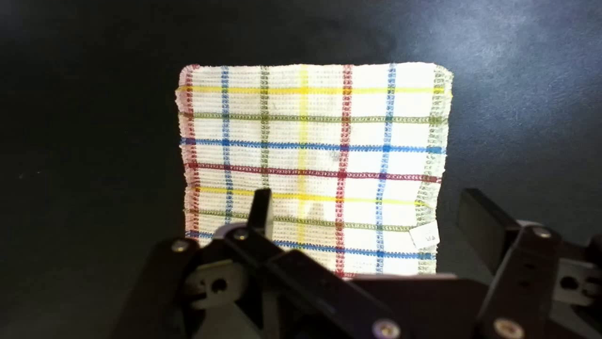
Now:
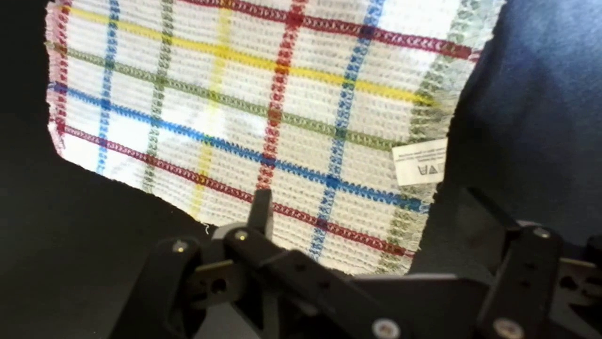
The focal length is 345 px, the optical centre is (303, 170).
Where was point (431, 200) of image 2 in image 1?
[436, 252]
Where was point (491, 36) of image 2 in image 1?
[444, 170]
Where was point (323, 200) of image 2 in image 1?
[377, 265]
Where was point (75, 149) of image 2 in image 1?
hidden
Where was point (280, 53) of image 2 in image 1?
[337, 192]
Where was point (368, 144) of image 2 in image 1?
[396, 230]
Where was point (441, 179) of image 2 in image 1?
[438, 241]
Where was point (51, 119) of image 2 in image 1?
hidden
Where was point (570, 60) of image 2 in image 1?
[482, 175]
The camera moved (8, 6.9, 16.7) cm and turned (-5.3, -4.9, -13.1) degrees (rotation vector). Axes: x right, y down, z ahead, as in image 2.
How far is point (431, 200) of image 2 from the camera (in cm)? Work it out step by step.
In image 1: (436, 252)
Lens distortion: small
With the camera's turn undone = (436, 252) rotated by (5.3, 4.9, 13.1) degrees = (448, 253)
Parallax in y = 253 - 200 = 53 px
Pixels from centre = 253 - 170 = 83 px
Depth = (focal length · move down - pixels from centre · move ahead) / parallax = (345 · 6.9 - 83 · 16.7) / 53 = (2380.5 - 1386.1) / 53 = 994.4 / 53 = 18.8 cm
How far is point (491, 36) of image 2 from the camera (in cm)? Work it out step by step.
In image 1: (444, 170)
Lens distortion: small
With the camera's turn undone = (444, 170) rotated by (5.3, 4.9, 13.1) degrees = (479, 174)
Parallax in y = 174 - 36 = 138 px
Pixels from centre = 174 - 170 = 4 px
Depth = (focal length · move down - pixels from centre · move ahead) / parallax = (345 · 6.9 - 4 · 16.7) / 138 = (2380.5 - 66.8) / 138 = 2313.7 / 138 = 16.8 cm
